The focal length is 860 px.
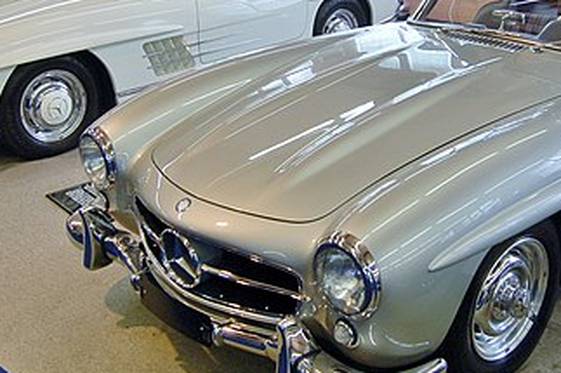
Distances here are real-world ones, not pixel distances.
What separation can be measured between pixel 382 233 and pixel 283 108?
3.21 ft

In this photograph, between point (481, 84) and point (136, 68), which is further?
point (136, 68)

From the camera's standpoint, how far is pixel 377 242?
7.67ft

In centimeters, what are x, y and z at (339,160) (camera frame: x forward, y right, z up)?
(275, 19, 8)

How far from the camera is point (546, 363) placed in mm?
3095

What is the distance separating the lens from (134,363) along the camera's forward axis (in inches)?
127

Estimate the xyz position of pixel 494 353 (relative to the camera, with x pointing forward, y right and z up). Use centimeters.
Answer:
(288, 71, -56)

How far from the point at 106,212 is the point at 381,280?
1.32 m

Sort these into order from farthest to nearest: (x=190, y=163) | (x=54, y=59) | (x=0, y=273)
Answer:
(x=54, y=59)
(x=0, y=273)
(x=190, y=163)

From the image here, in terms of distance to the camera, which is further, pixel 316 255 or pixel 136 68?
pixel 136 68

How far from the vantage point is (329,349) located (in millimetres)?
2517

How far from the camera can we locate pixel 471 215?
248 cm

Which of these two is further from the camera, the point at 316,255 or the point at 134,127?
the point at 134,127

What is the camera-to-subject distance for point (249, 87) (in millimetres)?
3537

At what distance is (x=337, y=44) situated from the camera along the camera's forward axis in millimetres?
3949

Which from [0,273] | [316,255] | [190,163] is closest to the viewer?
[316,255]

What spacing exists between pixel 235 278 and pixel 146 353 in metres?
0.78

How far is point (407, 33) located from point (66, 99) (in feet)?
7.54

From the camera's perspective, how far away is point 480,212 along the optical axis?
250 cm

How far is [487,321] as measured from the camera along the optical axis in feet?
9.20

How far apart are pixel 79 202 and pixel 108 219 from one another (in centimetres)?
152

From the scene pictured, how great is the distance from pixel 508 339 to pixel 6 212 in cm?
278

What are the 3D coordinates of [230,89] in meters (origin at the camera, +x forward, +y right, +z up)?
(3.73, -0.22, 0.43)
